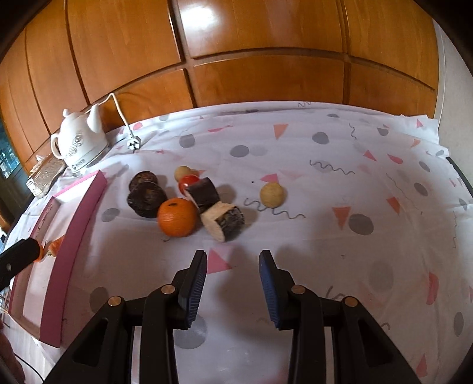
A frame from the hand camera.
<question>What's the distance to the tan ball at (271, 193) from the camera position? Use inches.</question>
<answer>7.2</answer>
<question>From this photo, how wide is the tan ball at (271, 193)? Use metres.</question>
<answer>0.027</answer>
